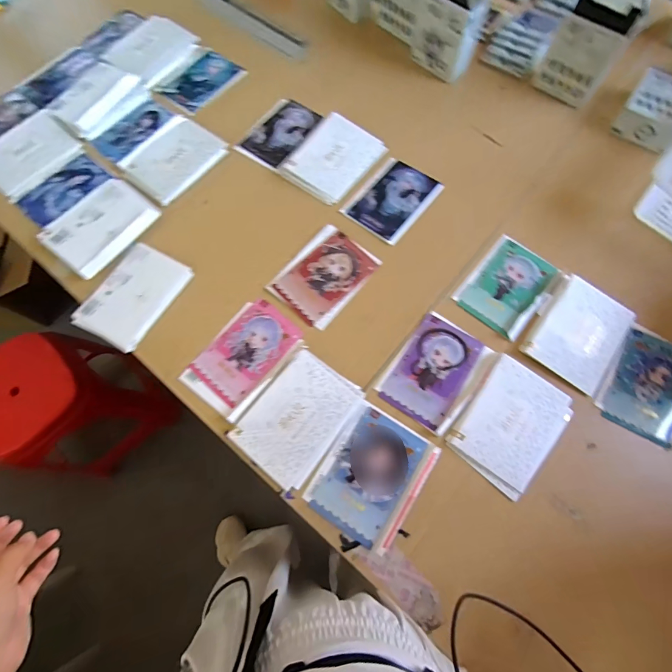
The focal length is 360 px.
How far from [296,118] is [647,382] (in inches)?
33.24

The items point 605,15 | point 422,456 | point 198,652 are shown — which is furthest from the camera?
point 605,15

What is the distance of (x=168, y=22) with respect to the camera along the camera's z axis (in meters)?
0.883

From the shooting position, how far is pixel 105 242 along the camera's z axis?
2.206ft

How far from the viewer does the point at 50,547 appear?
1.154 feet

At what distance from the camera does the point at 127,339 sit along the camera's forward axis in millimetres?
615

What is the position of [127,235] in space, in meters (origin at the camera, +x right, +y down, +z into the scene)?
(-0.395, -0.191, 0.683)

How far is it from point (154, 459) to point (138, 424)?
0.470 feet

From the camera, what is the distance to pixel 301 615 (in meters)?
0.406

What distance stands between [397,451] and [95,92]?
3.306 ft

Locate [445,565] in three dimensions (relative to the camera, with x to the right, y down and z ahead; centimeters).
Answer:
(16.1, 33.9, 53.2)

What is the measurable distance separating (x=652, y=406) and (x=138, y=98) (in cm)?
117.9

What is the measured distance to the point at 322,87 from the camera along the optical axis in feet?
2.737

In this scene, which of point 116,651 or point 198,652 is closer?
point 198,652

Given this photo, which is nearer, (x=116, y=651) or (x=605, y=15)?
(x=605, y=15)

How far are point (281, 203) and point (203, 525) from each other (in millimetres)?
1252

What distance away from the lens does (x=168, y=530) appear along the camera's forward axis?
4.307 ft

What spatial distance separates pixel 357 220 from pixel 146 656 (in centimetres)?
146.3

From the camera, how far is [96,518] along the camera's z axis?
1.169 m

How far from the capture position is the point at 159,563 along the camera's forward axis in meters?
1.263

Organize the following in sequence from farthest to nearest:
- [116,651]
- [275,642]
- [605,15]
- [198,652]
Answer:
[116,651], [605,15], [198,652], [275,642]

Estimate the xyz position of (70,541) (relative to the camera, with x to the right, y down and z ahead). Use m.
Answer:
(-0.813, 0.627, 1.103)

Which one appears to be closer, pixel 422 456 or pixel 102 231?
pixel 422 456
